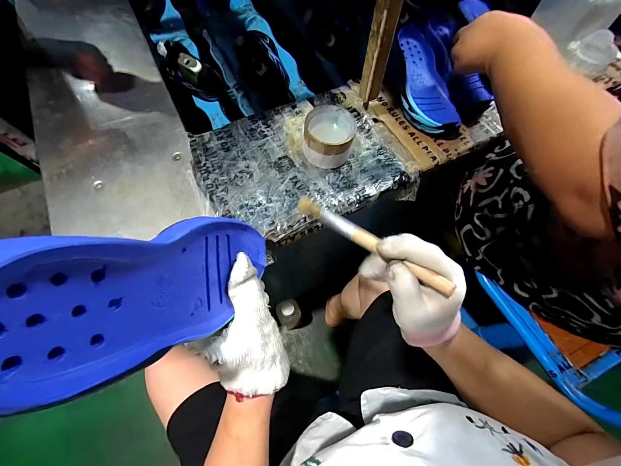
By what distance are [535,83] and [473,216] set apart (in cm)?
26.0

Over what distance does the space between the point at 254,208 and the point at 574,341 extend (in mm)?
548

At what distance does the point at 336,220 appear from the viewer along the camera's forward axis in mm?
261

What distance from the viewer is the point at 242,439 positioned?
251mm

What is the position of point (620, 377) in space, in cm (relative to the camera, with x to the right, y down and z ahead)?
(91.7, 42.7, 84.0)

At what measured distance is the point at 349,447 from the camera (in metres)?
0.245

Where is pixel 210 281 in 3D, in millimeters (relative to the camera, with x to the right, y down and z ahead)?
(-78, 38, 223)

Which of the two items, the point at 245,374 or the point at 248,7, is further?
the point at 248,7

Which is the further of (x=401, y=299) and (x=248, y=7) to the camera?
(x=248, y=7)

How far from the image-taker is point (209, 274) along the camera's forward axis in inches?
8.77

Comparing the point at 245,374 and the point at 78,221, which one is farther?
the point at 78,221

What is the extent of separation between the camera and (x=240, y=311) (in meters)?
0.233

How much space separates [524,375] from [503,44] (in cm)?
36.4

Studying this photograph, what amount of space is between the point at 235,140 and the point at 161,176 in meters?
0.131

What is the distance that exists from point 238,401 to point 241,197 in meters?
0.275

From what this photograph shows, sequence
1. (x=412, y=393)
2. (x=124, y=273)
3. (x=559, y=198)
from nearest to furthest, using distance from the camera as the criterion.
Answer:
(x=124, y=273) → (x=559, y=198) → (x=412, y=393)

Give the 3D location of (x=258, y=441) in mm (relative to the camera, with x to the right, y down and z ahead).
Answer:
(-48, 190, 259)

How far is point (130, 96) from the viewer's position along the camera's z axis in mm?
516

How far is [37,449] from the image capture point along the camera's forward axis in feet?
2.731

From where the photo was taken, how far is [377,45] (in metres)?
0.379

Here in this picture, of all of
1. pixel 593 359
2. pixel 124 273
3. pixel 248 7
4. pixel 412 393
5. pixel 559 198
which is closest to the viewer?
pixel 124 273

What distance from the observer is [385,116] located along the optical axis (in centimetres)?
50.1

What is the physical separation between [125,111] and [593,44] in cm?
78.3
